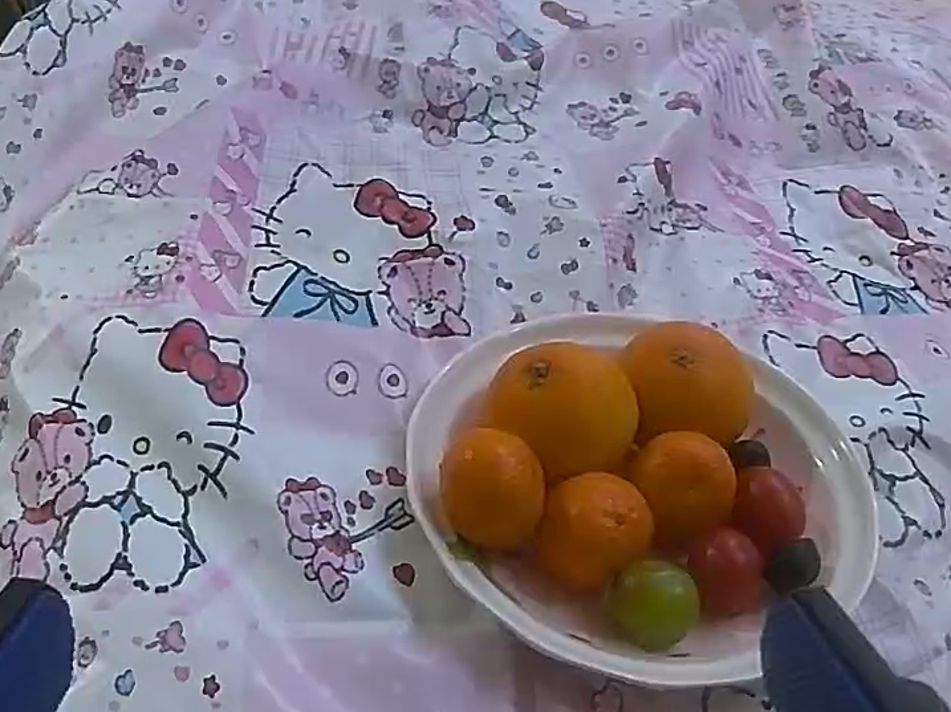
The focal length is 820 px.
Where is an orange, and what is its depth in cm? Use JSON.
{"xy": [568, 399], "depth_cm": 30.5}
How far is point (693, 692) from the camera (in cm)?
26.3
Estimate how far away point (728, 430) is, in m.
0.32
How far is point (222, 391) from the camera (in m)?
0.33
